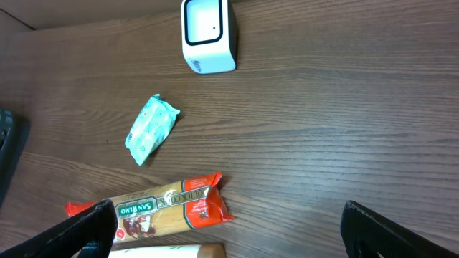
To look directly at the teal packet seen at 155,121, should a person sharing the camera's viewpoint turn right or left? -> left
Suppose the lens faces north horizontally: is the teal packet seen at 155,121 more to the east or west of the image centre? -> west
Sliding a ruler held flat across the picture from its top edge downward, which of the teal packet seen at 155,121 or the spaghetti packet seen at 179,207 does the ruler reach first? -> the teal packet
